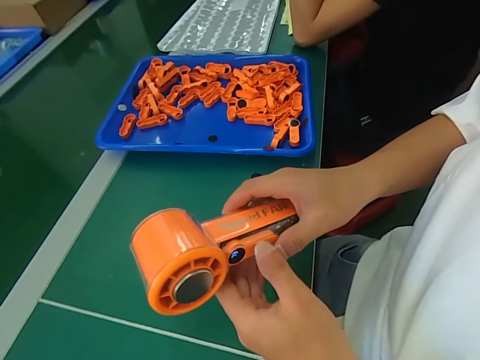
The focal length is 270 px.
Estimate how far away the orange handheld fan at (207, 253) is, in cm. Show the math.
Endpoints: (139, 271), (298, 218)
Real span: about 13.6 cm
Apparent span = sqrt((298 - 139)^2 + (271 - 218)^2) = 168 px
Depth = focal length * real span / apparent span = 270 * 13.6 / 168 = 21.9 cm
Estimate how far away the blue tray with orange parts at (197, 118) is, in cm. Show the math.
Endpoints: (99, 126), (315, 130)
Real span: about 37.2 cm
Apparent span = sqrt((315 - 99)^2 + (130 - 126)^2) = 216 px
Depth = focal length * real span / apparent span = 270 * 37.2 / 216 = 46.5 cm
